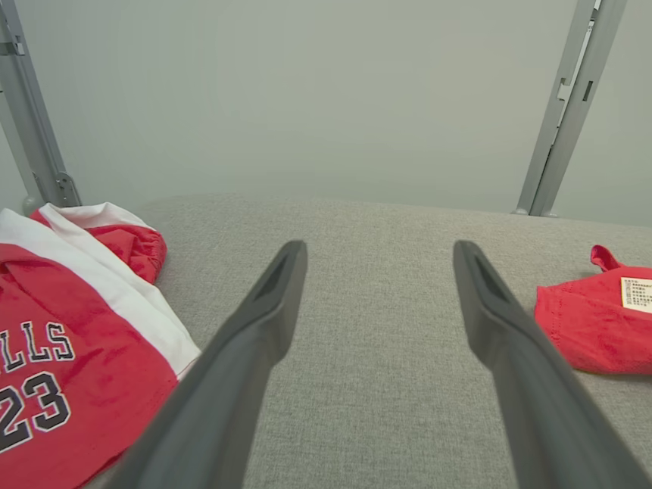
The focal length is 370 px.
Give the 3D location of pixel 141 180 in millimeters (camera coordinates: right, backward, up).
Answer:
(-387, -813, 137)

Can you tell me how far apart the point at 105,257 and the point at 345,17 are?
0.533 metres

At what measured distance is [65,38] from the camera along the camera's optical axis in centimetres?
67.4

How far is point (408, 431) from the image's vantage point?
0.207 m

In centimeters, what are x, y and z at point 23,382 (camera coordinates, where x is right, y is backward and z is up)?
(-16.2, -21.0, -7.4)

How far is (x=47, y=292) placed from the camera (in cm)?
23.8

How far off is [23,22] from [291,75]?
0.485m

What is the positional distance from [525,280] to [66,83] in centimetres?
85.0

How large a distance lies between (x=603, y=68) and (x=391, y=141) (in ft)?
1.263

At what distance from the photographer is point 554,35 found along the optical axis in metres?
0.556

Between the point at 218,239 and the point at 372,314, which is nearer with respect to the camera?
the point at 372,314

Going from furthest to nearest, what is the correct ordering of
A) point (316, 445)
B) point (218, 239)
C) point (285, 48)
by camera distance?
point (285, 48) > point (218, 239) > point (316, 445)

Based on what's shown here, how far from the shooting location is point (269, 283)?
0.091 meters

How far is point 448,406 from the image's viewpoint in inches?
8.57

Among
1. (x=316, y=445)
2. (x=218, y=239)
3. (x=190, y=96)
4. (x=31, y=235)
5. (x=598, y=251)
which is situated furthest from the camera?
(x=190, y=96)

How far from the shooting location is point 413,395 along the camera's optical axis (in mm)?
224

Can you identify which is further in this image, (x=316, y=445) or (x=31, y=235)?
(x=31, y=235)

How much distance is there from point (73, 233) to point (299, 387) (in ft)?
0.637

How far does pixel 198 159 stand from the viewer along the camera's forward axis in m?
0.769

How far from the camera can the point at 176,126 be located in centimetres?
73.6

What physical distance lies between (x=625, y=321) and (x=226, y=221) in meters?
0.366

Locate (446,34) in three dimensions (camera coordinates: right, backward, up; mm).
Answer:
(200, -582, 351)

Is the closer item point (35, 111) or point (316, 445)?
point (316, 445)
